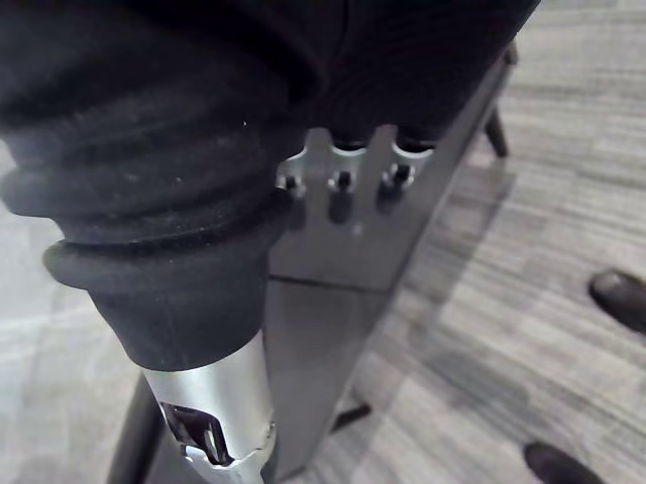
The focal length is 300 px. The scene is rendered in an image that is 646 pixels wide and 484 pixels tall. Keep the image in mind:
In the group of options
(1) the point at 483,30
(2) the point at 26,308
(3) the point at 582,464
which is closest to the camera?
(1) the point at 483,30

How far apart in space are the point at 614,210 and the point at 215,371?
660 millimetres

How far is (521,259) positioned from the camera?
0.559m

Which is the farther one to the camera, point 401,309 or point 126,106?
point 401,309

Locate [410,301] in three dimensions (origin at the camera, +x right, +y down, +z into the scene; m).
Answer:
(0.216, 0.111, 0.693)

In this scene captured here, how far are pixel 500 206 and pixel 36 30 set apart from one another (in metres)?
0.682

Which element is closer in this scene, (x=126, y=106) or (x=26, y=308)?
(x=126, y=106)

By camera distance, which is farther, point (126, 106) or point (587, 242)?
point (587, 242)

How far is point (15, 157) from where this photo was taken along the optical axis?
0.048 m

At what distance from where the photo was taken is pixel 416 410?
66.1cm

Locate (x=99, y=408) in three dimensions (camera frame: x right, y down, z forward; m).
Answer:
(-0.203, 0.145, 0.279)

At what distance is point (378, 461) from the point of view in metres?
0.710

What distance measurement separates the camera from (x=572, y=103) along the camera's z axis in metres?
0.525

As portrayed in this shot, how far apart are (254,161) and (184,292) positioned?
31 mm

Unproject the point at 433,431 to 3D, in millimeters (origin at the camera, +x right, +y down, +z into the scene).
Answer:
(246, 372, 632)

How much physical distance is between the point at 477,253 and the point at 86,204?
66.6cm

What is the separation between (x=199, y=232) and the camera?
60 millimetres

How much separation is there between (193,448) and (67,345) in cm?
22.8

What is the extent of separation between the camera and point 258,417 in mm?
92

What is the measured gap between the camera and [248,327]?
7.8 centimetres

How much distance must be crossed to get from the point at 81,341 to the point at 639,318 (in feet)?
2.350

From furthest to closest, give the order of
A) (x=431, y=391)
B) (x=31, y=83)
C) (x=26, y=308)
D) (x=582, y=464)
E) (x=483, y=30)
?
(x=431, y=391)
(x=582, y=464)
(x=26, y=308)
(x=483, y=30)
(x=31, y=83)

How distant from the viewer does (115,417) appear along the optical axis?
0.293m
